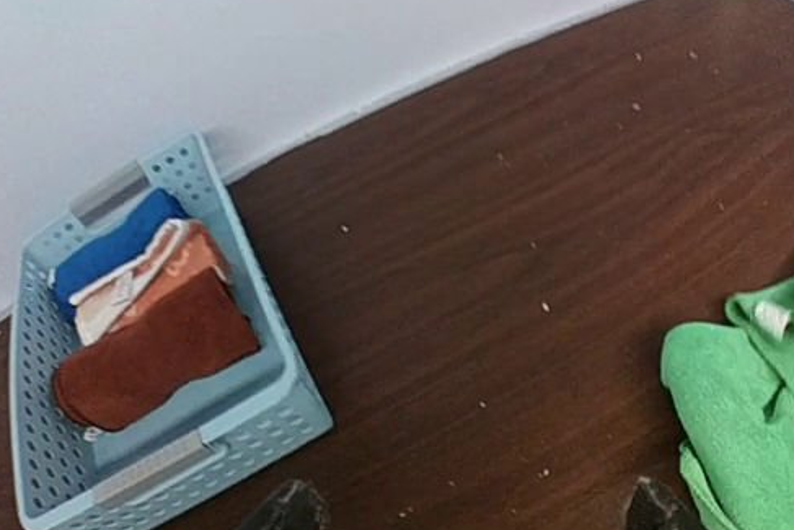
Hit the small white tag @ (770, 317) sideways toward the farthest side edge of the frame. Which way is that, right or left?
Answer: left
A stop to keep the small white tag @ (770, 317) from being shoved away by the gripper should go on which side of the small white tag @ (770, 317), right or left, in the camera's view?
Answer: right
